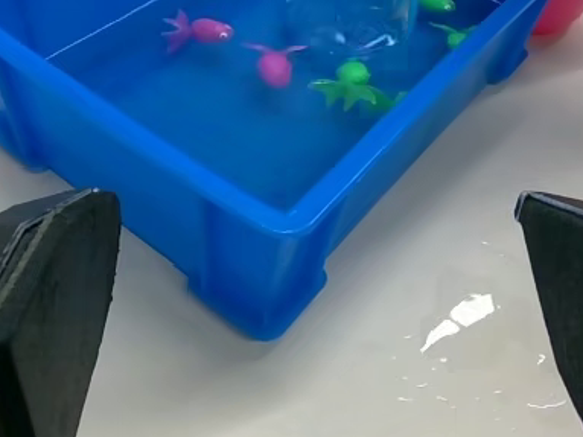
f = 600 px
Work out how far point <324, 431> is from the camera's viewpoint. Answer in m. around 0.222 m
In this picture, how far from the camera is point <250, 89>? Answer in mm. around 316 mm
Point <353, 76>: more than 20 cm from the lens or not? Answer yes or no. yes
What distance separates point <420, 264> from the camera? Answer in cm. around 27.7 cm
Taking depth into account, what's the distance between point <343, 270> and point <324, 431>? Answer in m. around 0.075 m
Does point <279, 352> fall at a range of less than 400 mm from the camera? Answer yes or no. yes
